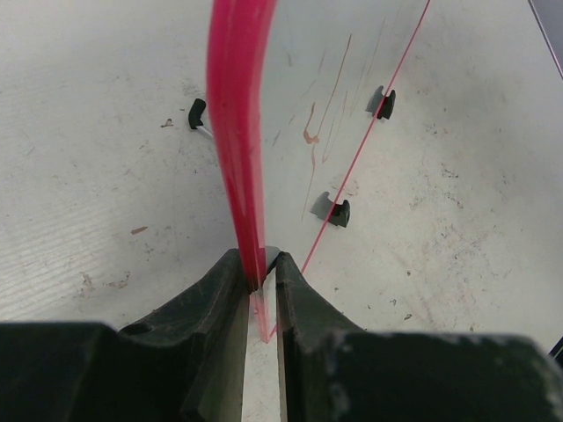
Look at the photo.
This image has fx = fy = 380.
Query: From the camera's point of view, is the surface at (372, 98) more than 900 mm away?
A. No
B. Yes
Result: A.
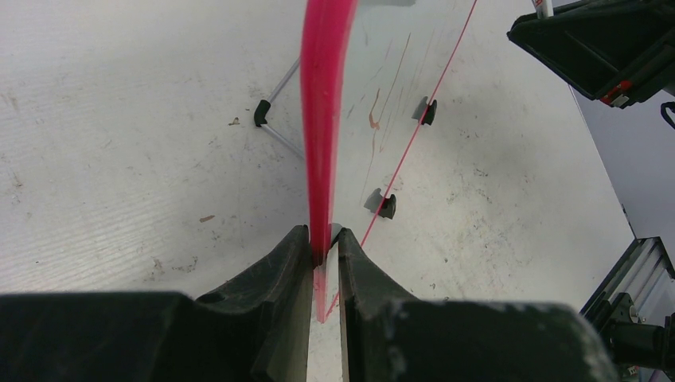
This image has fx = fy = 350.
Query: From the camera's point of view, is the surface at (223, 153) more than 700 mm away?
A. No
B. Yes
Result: A.
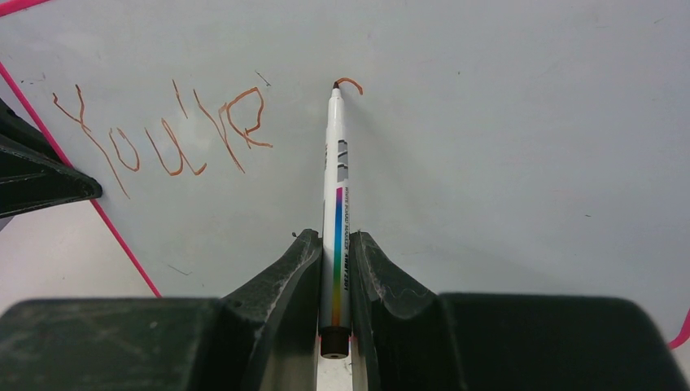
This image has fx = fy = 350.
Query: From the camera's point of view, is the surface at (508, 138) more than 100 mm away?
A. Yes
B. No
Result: A.
